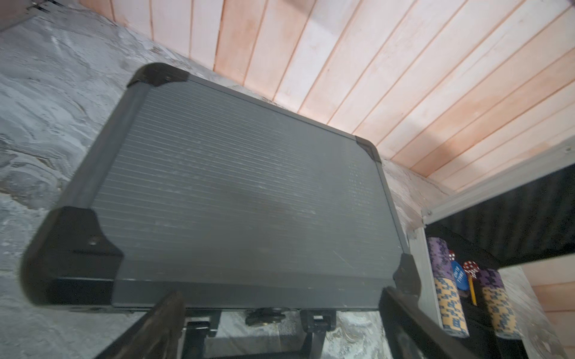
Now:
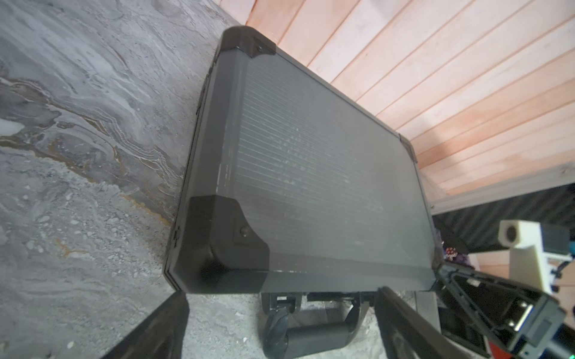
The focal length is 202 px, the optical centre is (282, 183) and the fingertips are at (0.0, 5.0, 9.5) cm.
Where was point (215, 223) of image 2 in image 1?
[55, 232]
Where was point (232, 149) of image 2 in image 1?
[102, 165]
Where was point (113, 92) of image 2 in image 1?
[68, 135]
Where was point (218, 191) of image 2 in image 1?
[72, 202]
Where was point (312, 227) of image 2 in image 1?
[195, 234]
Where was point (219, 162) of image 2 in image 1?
[82, 177]
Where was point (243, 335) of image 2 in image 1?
out of view
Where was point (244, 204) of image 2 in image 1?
[104, 213]
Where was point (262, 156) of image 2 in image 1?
[142, 168]
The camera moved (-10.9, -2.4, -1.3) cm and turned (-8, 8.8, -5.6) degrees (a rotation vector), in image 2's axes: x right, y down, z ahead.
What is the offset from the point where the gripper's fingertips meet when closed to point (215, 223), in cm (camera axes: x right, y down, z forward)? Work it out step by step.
In image 1: (55, 232)
Lens distortion: small
Without the rotation = (55, 232) rotated by (8, -8.8, 5.6) degrees = (-28, 182)
Shift in x = -28 - 215 = -243 px
Pixels from centre = -28 - 282 = -310 px
Depth = (focal length × move right - pixels from centre × move ahead) / shift = (202 × (-10.9) - (-310) × (-1.3)) / (-243) = (-2201.8 - 403) / (-243) = -2604.8 / (-243) = 10.7 cm
Right of the camera ≈ -3.6 cm
Down from the camera ≈ 1.9 cm
From the fingertips = (right, down, depth) - fingertips = (-3.6, 1.9, 10.7) - (0.0, 5.0, 9.5) = (-3.6, -3.1, 1.2) cm
Would the fingertips close on that exact spot? no
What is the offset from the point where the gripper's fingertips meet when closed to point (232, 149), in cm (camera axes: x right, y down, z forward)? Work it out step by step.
In image 1: (102, 165)
Lens distortion: small
Without the rotation = (102, 165) rotated by (8, -8.8, 5.6) degrees = (34, 107)
Shift in x = 34 - 232 = -198 px
Pixels from centre = 34 - 282 = -248 px
Depth = (focal length × move right - pixels from centre × move ahead) / shift = (202 × (-10.9) - (-248) × (-1.3)) / (-198) = (-2201.8 - 322.4) / (-198) = -2524.2 / (-198) = 12.7 cm
Right of the camera = (x - centre x) × depth / focal length = (232 - 282) × 12.7 / 202 = -3.1 cm
Down from the camera = (y - centre y) × depth / focal length = (149 - 183) × 12.7 / 202 = -2.1 cm
From the fingertips = (right, down, depth) - fingertips = (-3.1, -2.1, 12.7) - (0.0, 5.0, 9.5) = (-3.1, -7.1, 3.2) cm
Would the fingertips close on that exact spot? no
